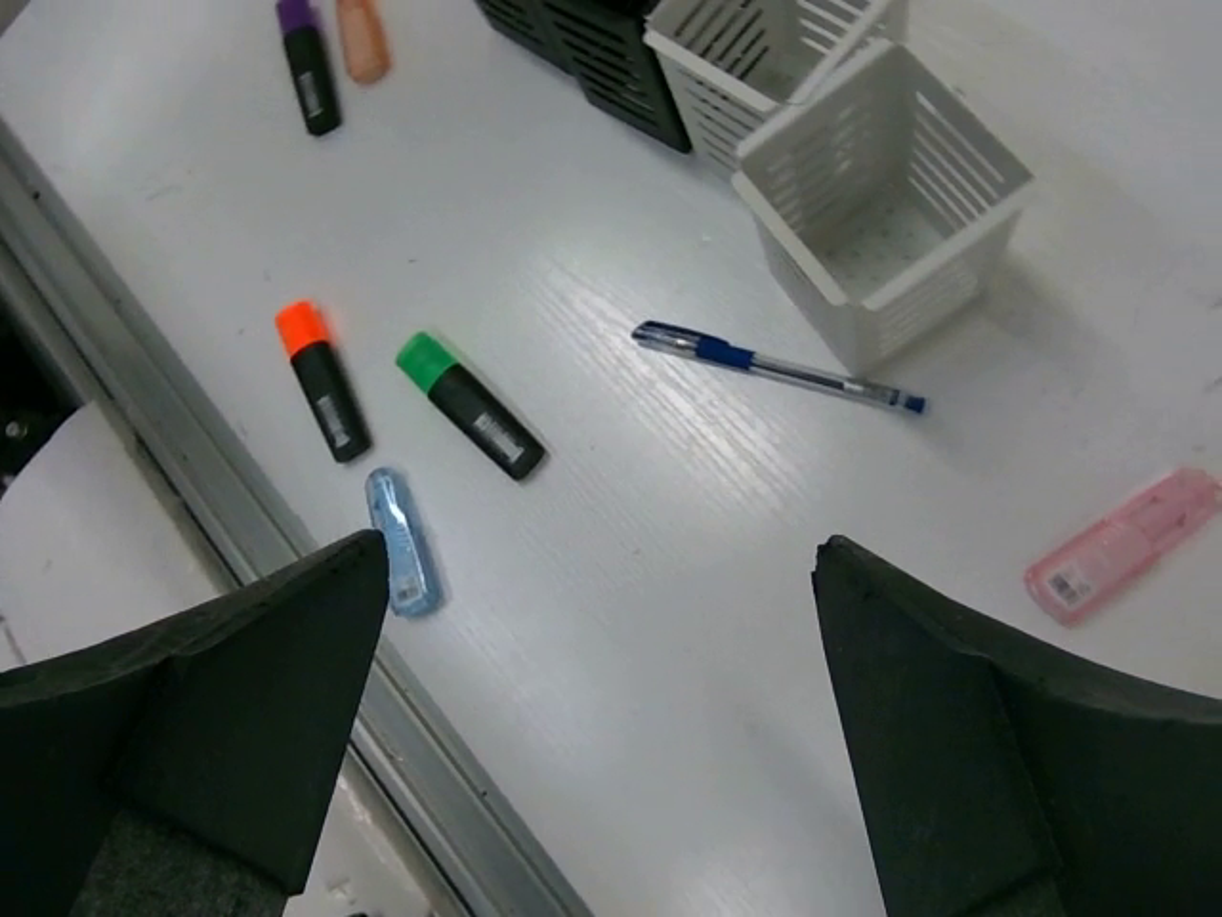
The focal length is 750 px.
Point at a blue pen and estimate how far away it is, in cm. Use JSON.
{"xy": [680, 342], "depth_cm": 38.7}
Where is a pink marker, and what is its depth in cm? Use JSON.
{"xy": [1093, 568], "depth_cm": 30.9}
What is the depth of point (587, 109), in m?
0.436
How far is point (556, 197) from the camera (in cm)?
43.1
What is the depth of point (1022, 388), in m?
0.340
